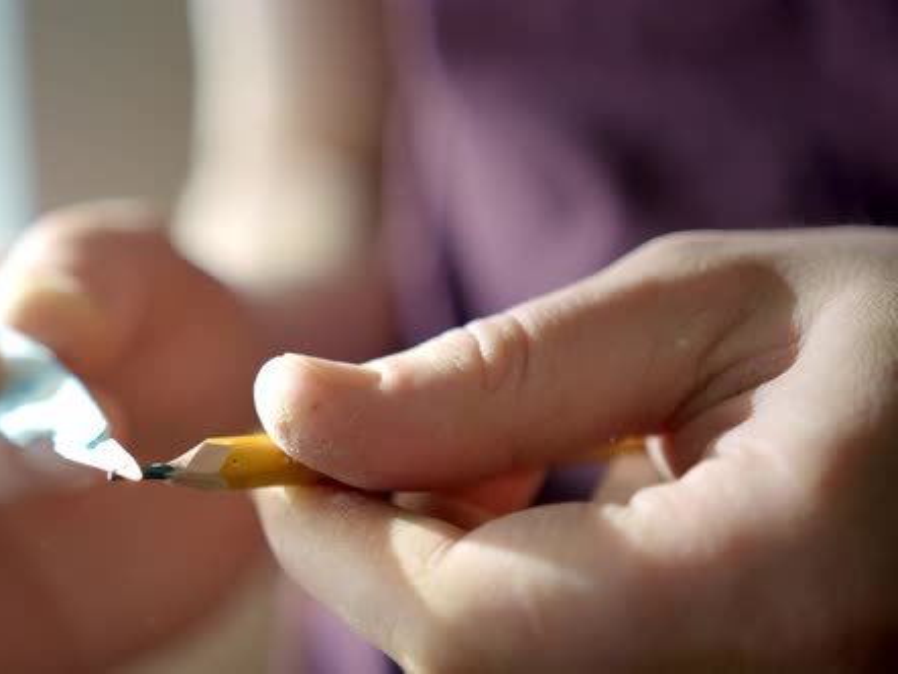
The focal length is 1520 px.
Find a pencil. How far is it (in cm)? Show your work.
Location: (279, 465)
Edges: (112, 478), (640, 449)
Apparent size = √((640 - 112)² + (478 - 449)²) = 529 px
Physical size ≈ 8.2 cm
Depth = focal length · physical size / apparent size = 1520 · 8.2 / 529 = 23.6 cm
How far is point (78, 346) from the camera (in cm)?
31.8
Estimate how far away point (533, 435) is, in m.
0.249
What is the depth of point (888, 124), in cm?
32.4
